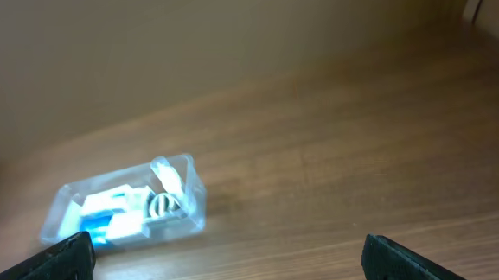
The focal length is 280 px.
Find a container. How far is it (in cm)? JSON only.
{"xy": [137, 205], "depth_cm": 57.6}
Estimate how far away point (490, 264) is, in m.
0.369
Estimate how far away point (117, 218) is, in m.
0.569
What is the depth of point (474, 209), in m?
0.417
